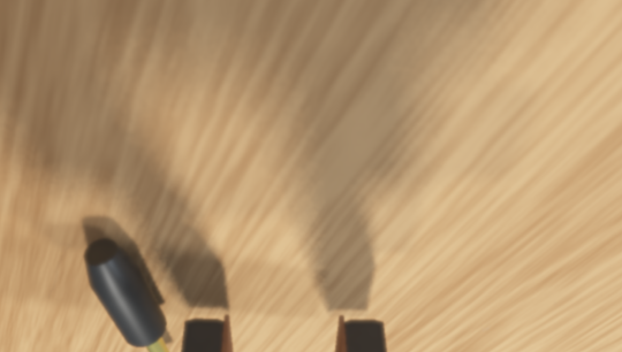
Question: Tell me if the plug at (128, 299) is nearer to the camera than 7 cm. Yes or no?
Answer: No.

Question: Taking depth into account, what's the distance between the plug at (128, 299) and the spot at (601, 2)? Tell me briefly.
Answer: The distance is about 9.1 cm.

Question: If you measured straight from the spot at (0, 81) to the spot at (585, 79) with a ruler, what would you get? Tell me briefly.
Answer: Close to 8.4 cm.

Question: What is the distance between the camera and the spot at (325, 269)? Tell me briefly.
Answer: 12.7 cm, roughly.

